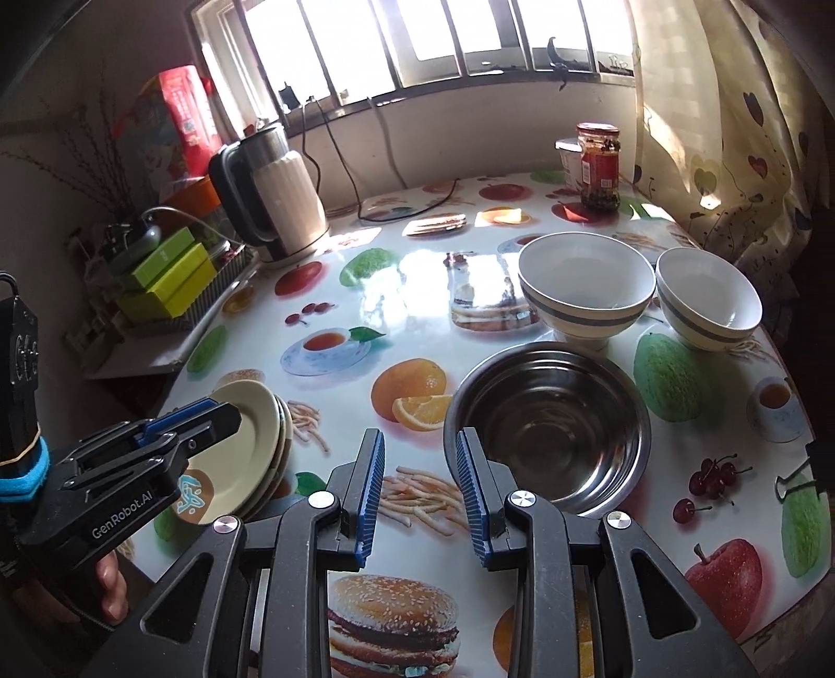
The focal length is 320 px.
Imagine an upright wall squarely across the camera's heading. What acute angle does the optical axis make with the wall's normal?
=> ~43 deg
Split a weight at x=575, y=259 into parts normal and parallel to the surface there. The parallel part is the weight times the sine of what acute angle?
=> ~40 deg
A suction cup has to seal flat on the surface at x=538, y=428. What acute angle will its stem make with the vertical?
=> ~15 deg
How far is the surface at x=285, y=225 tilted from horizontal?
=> ~88 deg
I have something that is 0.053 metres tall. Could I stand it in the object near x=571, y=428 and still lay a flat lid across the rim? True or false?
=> false
